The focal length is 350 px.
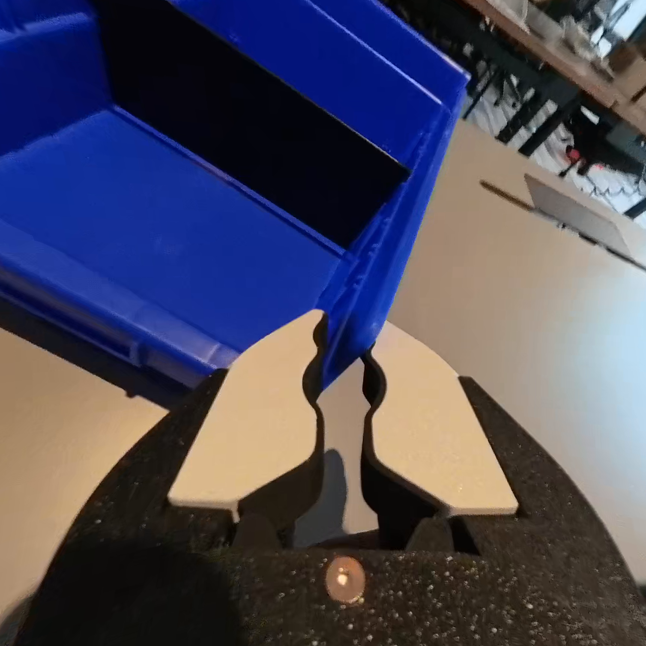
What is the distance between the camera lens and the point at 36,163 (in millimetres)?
201

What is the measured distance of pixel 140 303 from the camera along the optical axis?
0.130 metres

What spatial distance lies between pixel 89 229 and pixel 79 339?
0.208 ft

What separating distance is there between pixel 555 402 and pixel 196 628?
1.163ft

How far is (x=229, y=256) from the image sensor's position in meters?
0.220

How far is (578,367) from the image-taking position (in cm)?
35.3

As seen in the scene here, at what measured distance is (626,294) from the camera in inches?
19.88

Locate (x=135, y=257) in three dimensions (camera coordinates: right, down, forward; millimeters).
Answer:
(-100, -34, 196)

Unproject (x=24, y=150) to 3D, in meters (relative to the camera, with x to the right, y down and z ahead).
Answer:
(-0.160, -0.092, 0.202)

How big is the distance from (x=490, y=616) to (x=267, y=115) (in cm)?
23.2

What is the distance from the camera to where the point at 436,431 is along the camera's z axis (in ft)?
0.240

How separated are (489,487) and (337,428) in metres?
0.139

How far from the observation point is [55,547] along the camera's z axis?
0.424ft

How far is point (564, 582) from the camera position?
4.8 cm

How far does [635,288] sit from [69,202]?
723 mm

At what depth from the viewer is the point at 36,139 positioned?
20.7cm

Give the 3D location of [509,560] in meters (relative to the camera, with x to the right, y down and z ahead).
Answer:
(0.030, 0.038, 0.051)

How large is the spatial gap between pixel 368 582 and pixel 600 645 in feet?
0.095
